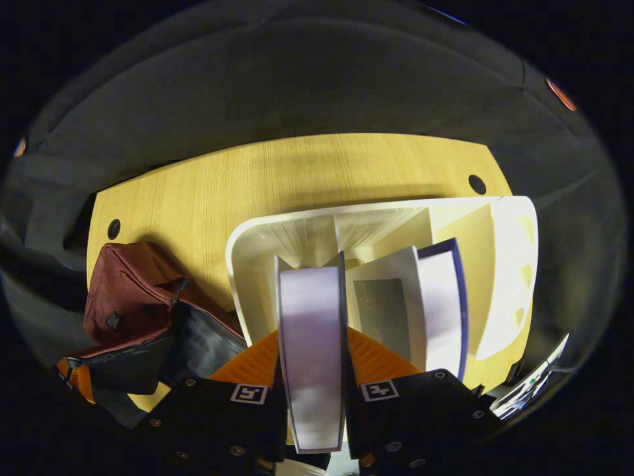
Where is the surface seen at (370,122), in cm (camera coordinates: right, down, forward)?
(10.3, -24.5, 33.6)

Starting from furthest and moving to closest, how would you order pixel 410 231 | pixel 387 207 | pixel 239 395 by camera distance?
pixel 410 231
pixel 387 207
pixel 239 395

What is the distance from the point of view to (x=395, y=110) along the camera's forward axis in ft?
0.909

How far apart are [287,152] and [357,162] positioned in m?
0.137

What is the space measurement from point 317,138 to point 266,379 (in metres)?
0.440

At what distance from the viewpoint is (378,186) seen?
0.374 meters

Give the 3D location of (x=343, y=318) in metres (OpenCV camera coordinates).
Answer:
(0.015, 0.048, 0.104)

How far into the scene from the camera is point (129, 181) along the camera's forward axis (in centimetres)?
35.8

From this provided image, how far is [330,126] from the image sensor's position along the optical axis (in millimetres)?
350

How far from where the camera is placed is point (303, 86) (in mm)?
198

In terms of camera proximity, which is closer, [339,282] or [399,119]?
[339,282]

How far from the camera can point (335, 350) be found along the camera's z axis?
9.9 centimetres

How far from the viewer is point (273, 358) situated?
0.097 meters

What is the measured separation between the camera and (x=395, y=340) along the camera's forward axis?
135 millimetres

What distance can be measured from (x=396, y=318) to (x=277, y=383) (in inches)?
3.77

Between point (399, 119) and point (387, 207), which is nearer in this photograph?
point (387, 207)

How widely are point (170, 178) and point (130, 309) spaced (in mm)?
316

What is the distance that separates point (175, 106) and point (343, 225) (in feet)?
0.886

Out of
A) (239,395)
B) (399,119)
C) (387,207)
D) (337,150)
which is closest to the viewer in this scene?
(239,395)

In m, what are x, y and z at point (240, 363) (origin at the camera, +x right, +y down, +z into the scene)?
(-0.039, 0.075, 0.089)

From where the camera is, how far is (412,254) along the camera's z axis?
4.35 inches

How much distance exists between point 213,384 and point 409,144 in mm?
520

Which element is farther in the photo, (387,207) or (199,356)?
(199,356)
